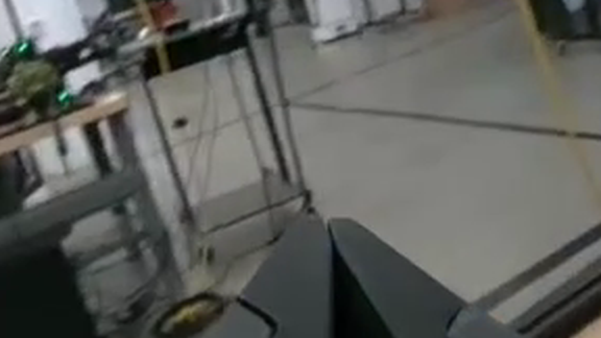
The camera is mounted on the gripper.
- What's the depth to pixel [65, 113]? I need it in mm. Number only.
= 2474
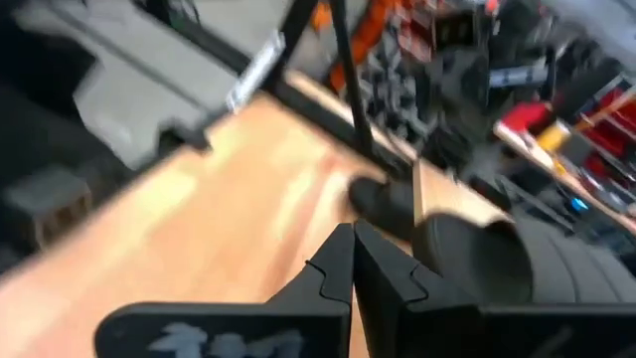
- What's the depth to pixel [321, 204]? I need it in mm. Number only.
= 458
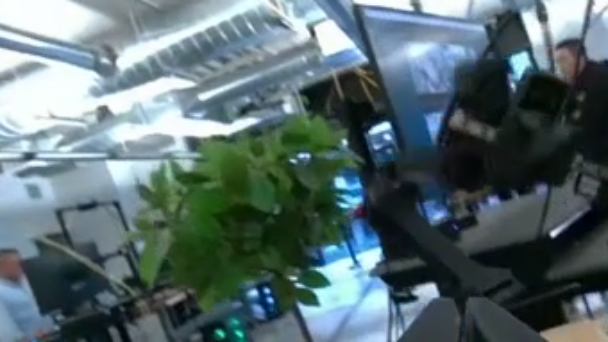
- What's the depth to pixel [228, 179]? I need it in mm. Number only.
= 544
